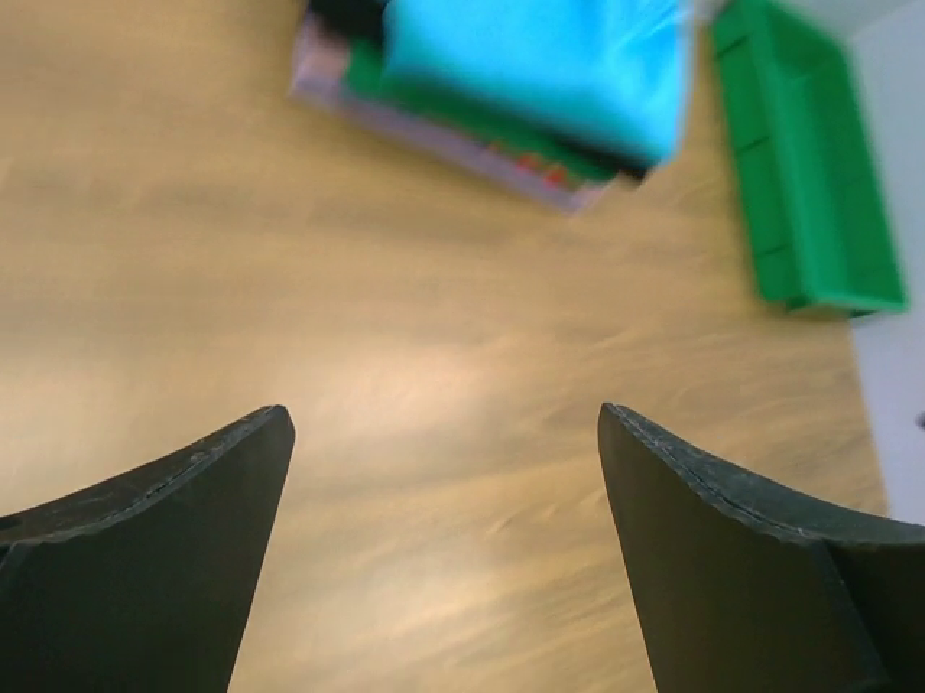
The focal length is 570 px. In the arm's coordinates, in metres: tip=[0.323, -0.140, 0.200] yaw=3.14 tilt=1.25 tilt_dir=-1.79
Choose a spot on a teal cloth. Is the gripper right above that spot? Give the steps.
Teal cloth: pixel (593, 71)
Going straight down, the gripper lands at: (271, 472)
Gap right in the image ≈ 0.134 m
Gap up in the image ≈ 0.228 m
Image right, in the arm's axes = (cos(yaw), sin(yaw)) = (cos(3.14), sin(3.14)) = (-1.000, 0.002)
Image up, in the arm's axes = (-sin(yaw), cos(yaw)) = (-0.002, -1.000)
Move = gap right · image right + gap up · image up = 0.134 · (-1.000, 0.002) + 0.228 · (-0.002, -1.000) = (-0.134, -0.228) m
New position = tip + move = (0.323, -0.140) + (-0.134, -0.228) = (0.189, -0.368) m
Length of the move = √((-0.134)² + (-0.228)²) = 0.264 m
Lined up (within 0.02 m)? 0.264 ≥ 0.02, so no
